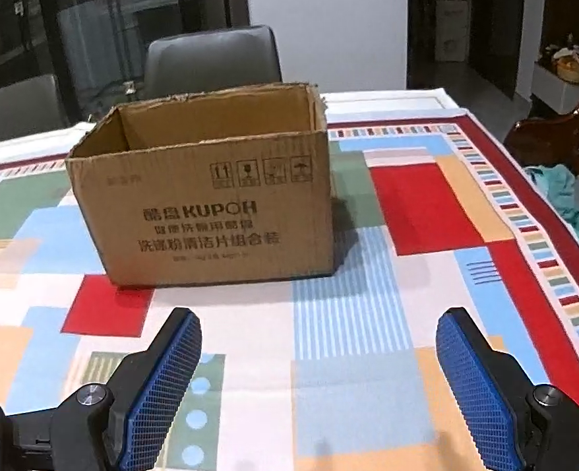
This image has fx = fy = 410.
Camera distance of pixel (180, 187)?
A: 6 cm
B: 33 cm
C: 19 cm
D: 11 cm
B
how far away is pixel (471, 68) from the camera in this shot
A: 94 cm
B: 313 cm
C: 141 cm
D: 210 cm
B
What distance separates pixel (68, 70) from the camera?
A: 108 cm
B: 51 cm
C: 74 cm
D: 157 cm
D
